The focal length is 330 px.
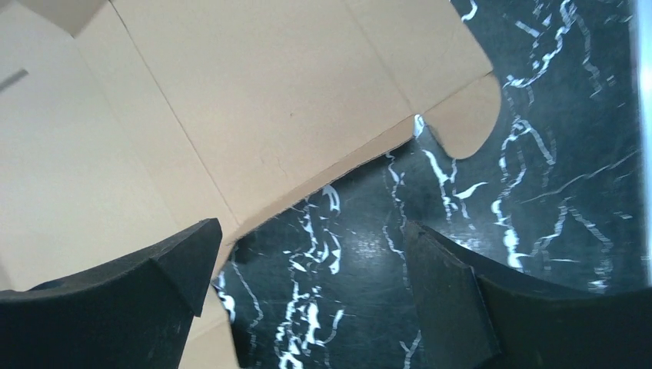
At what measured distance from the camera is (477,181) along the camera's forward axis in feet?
0.818

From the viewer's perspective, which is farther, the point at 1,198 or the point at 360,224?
the point at 1,198

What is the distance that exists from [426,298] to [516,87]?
0.191m

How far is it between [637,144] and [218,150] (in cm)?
31.7

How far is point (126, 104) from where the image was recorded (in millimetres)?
326

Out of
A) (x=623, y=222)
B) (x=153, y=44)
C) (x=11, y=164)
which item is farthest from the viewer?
(x=11, y=164)

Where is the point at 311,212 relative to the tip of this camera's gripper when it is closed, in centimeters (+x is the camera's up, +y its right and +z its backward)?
(-0.3, -0.5, -13.7)

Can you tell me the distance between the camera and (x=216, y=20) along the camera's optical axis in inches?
11.50

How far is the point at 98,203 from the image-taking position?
0.347 m

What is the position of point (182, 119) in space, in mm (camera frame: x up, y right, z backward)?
(64, -135, -311)

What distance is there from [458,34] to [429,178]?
0.353 feet

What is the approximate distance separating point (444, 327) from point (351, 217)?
0.589 feet

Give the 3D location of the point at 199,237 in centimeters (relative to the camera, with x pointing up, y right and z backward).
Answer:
(-1.8, -4.8, -12.5)

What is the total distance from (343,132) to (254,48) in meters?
0.107

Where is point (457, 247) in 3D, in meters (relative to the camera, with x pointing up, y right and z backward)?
(-0.019, 0.042, -0.105)

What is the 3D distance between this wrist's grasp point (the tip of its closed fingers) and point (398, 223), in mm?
136

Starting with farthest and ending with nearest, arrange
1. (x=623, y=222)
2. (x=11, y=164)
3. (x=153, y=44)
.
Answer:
1. (x=11, y=164)
2. (x=153, y=44)
3. (x=623, y=222)

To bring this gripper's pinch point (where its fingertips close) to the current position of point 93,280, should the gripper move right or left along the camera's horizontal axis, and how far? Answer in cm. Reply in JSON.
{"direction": "left", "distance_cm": 4.8}

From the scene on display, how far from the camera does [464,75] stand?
0.244 m

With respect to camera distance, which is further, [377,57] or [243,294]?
[243,294]

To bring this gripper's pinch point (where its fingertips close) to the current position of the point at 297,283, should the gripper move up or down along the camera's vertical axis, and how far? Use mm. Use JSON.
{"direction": "down", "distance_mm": 67}

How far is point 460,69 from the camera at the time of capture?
244mm

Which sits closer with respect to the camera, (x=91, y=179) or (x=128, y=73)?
(x=128, y=73)

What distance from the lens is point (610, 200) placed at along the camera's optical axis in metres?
0.227

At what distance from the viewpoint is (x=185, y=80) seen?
30.6cm

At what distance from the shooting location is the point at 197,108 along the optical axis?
1.002ft

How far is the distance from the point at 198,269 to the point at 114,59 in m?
0.303
